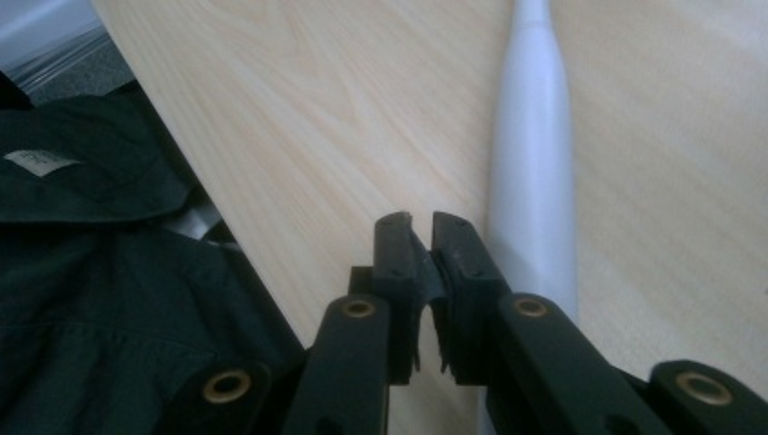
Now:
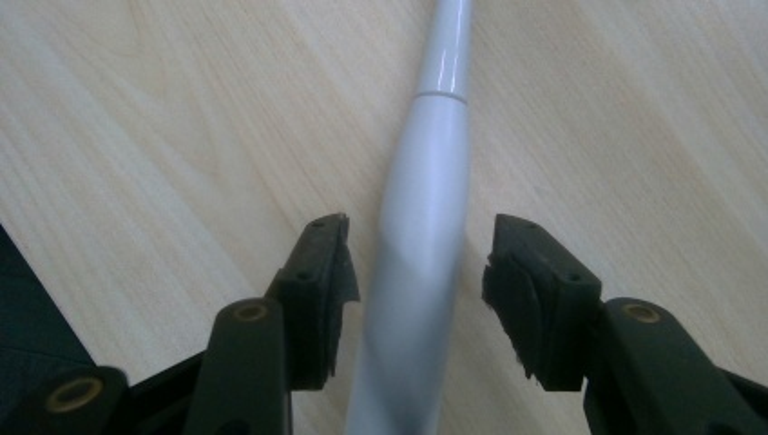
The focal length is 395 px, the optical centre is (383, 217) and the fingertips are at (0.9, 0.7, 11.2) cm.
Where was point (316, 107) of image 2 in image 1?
[428, 69]
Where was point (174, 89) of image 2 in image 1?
[321, 70]
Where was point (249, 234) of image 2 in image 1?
[381, 159]
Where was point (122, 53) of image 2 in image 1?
[285, 54]
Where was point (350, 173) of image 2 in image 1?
[461, 108]
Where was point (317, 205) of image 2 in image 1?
[437, 135]
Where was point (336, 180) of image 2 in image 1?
[450, 113]
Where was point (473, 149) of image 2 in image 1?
[567, 84]
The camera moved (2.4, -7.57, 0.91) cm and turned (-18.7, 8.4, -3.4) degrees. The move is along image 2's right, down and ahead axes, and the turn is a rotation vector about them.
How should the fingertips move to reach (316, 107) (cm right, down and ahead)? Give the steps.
Same point in image 1: (428, 69)
Lens distortion: small
With the camera's turn undone = (428, 69) rotated by (18.7, -8.4, 3.4) degrees = (387, -101)
Disparity in y = -101 - 107 = -208 px
Pixels from centre = -101 - 217 = -318 px
Depth = (focal length * move down - pixels from centre * move ahead) / disparity = (395 * (-7.57) - (-318) * 0.91) / (-208) = (-2990.15 - (-289.38)) / (-208) = -2700.77 / (-208) = 13.0 cm
Right of the camera = (x - centre x) * depth / focal length = (316 - 383) * 13.0 / 395 = -2.2 cm
Down from the camera = (y - centre y) * depth / focal length = (107 - 217) * 13.0 / 395 = -3.6 cm
From the fingertips = (right, down, depth) - fingertips = (-2.2, -3.6, 13.0) - (0.9, 0.7, 11.2) = (-3.1, -4.3, 1.8) cm
Would closing now pinch that exact spot? no
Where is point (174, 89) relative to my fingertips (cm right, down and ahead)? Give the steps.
Same point in image 1: (321, 70)
Lens distortion: small
With the camera's turn undone = (321, 70) rotated by (18.7, -8.4, 3.4) degrees = (255, -121)
Disparity in y = -121 - 89 = -210 px
Pixels from centre = -121 - 217 = -338 px
Depth = (focal length * move down - pixels from centre * move ahead) / disparity = (395 * (-7.57) - (-338) * 0.91) / (-210) = (-2990.15 - (-307.58)) / (-210) = -2682.57 / (-210) = 12.8 cm
Right of the camera = (x - centre x) * depth / focal length = (174 - 383) * 12.8 / 395 = -6.8 cm
Down from the camera = (y - centre y) * depth / focal length = (89 - 217) * 12.8 / 395 = -4.1 cm
From the fingertips = (right, down, depth) - fingertips = (-6.8, -4.1, 12.8) - (0.9, 0.7, 11.2) = (-7.7, -4.8, 1.6) cm
Would closing now pinch that exact spot? no
